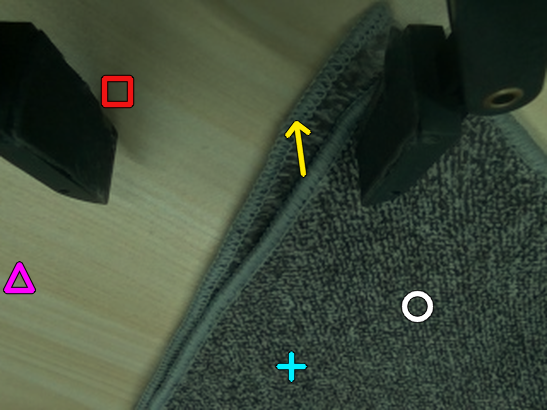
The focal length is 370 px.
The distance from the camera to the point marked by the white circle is 11.8 cm.
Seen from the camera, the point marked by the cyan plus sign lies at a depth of 14.1 cm.
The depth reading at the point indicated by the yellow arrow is 10.6 cm.
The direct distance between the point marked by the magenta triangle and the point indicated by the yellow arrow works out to 10.6 cm.
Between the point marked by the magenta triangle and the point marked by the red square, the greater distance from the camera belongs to the point marked by the magenta triangle.
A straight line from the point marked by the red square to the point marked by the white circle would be 11.0 cm long.
